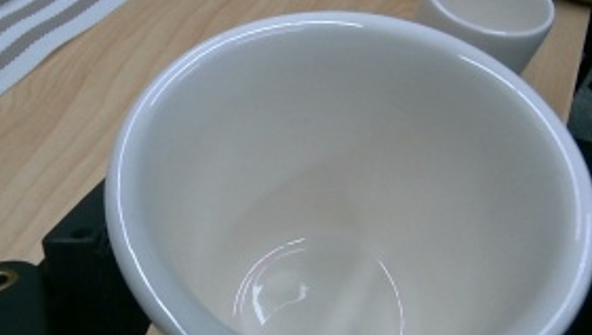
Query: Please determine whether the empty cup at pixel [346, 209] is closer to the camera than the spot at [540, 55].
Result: yes
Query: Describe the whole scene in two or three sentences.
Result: A shiny white cup fills most of the view, seen from above so its inside is visible. Behind it is a light wooden surface with another pale cup at the upper right and a grey and white striped cloth or mat at the upper left. Dark parts, probably the gripper, show at the lower left and right edges.
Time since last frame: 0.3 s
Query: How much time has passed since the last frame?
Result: 0.3 s have passed since the last frame.
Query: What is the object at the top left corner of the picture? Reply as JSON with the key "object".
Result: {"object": "striped cloth or mat"}
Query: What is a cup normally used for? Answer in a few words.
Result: Holding drinks
